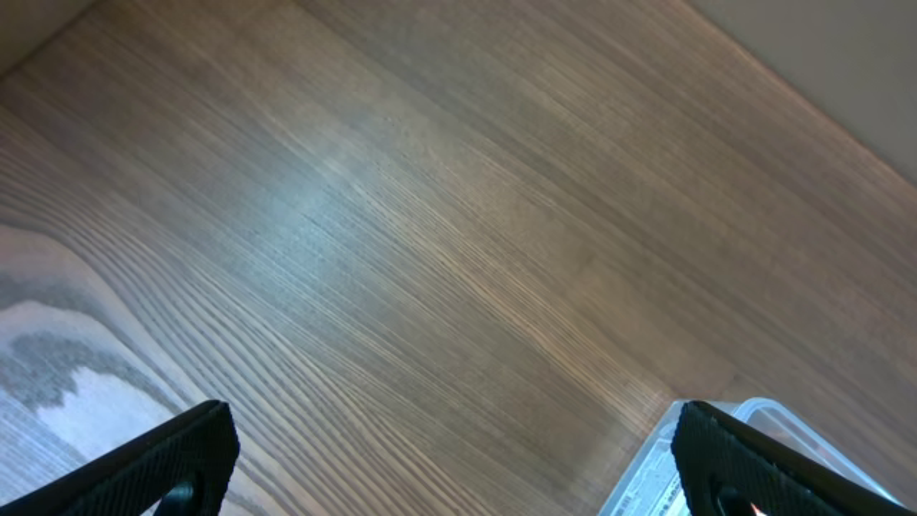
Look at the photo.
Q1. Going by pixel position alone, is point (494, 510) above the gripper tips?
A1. no

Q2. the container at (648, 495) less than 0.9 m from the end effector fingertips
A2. yes

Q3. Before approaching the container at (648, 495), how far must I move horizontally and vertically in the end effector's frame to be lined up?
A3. right by 0.154 m, down by 0.268 m

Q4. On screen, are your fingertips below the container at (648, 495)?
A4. no

